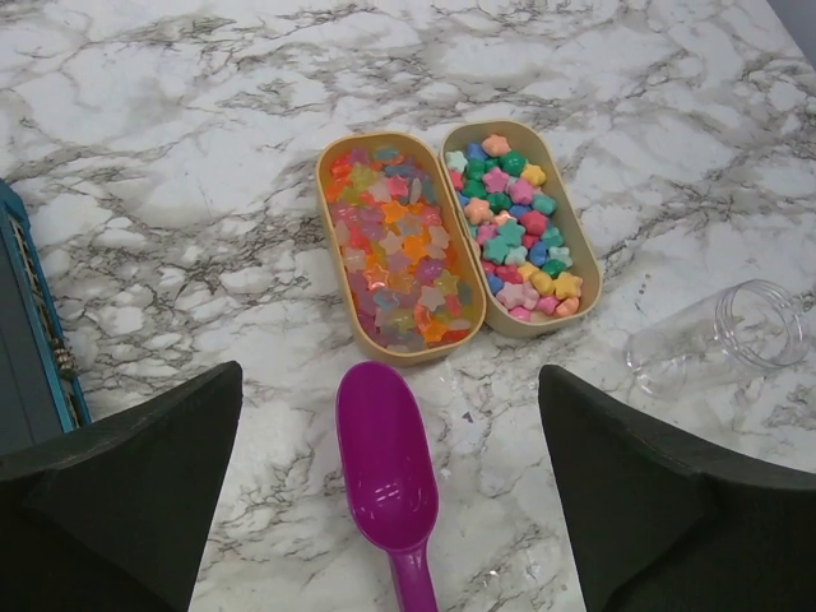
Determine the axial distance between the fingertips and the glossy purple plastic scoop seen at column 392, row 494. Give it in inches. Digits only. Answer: 1.8
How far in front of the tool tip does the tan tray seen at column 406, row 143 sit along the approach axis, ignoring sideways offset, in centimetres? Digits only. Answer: 29.8
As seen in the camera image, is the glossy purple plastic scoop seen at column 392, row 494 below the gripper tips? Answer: yes
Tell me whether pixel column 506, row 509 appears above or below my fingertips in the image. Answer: below
